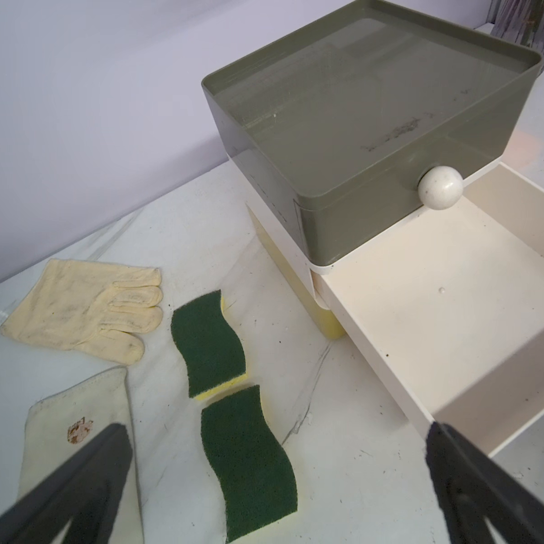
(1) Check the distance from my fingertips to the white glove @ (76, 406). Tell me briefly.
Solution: About 0.390 meters from the white glove @ (76, 406).
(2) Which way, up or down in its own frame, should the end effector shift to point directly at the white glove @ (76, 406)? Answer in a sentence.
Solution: In the gripper's own frame, pointing straight at the white glove @ (76, 406) requires the gripper to move down.
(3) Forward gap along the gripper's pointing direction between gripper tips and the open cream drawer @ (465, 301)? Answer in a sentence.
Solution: I'd say 0.170 meters.
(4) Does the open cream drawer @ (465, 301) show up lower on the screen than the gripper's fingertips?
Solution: No.
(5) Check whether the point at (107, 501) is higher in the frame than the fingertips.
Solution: No.
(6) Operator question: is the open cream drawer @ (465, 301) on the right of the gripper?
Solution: yes
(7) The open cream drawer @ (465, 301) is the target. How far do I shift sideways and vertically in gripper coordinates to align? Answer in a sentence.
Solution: Shift 0.165 meters to the right and 0.062 meters down.
